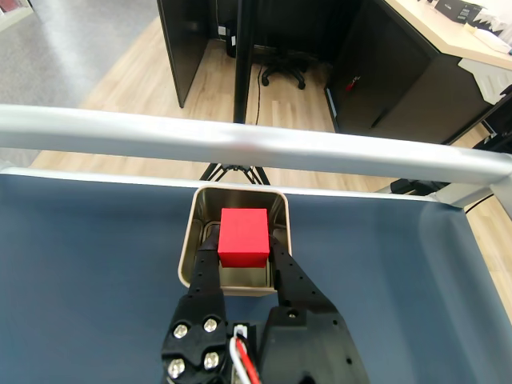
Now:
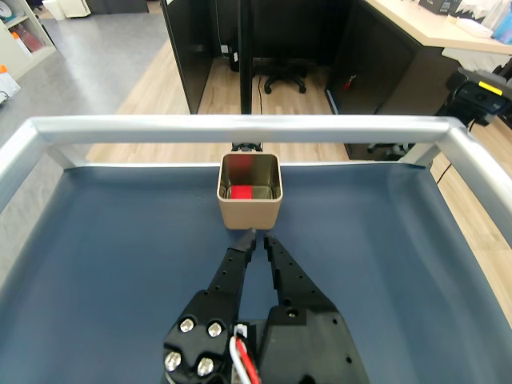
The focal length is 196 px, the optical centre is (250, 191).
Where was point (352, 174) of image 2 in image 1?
[374, 213]
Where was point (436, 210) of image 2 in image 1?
[476, 271]
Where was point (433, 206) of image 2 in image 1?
[472, 266]
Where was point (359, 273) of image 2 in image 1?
[384, 370]
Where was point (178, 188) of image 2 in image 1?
[132, 219]
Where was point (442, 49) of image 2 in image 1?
[460, 59]
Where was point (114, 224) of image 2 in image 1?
[26, 275]
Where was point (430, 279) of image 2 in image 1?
[468, 374]
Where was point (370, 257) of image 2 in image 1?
[399, 344]
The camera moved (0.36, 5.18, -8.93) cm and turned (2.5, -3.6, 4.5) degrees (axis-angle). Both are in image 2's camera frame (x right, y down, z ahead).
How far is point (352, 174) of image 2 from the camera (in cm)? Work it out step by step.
In image 1: (374, 213)
Lens distortion: small
With the camera's turn undone = (374, 213) rotated by (-2.5, 3.6, -4.5) degrees = (394, 212)
Parallax in x = 394 - 352 = 42 px
Pixels from centre = 394 - 250 = 144 px
Depth = (focal length · move right - pixels from centre · move ahead) / parallax = (196 · 0.36 - 144 · (-8.93)) / 42 = (70.56 - (-1285.92)) / 42 = 1356.48 / 42 = 32.3 cm
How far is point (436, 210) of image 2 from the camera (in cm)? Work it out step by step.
In image 1: (476, 271)
Lens distortion: too large to triangulate
Depth ≈ 28.4 cm
